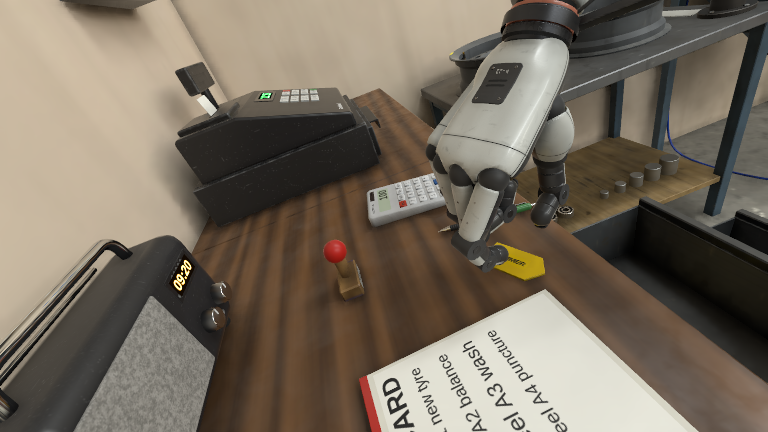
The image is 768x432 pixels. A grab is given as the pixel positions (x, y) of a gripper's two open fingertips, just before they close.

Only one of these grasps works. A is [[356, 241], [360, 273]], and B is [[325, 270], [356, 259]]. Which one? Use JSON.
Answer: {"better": "B", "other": "slips"}

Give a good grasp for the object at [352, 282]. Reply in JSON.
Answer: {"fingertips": [[322, 268], [358, 254]]}

